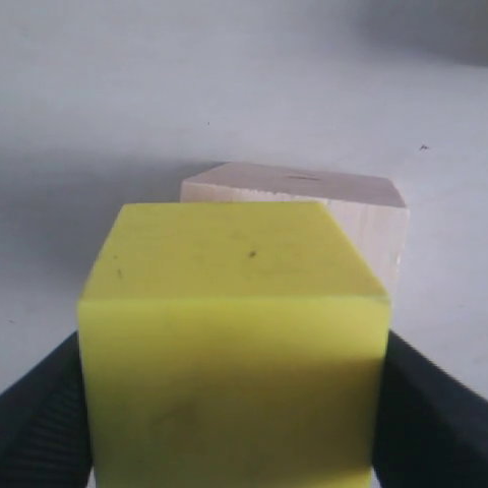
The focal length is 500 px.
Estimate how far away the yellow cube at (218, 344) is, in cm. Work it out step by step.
Real size ≈ 5.5 cm
Edge pixels: (79, 344), (386, 344)
Size in pixels = 386 − 79 = 307 px
Distance from the camera = focal length × real size / size in pixels = 500 × 5.5 / 307 = 9.0 cm
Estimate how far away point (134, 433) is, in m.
0.086
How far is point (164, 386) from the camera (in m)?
0.091
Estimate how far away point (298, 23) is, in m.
0.238
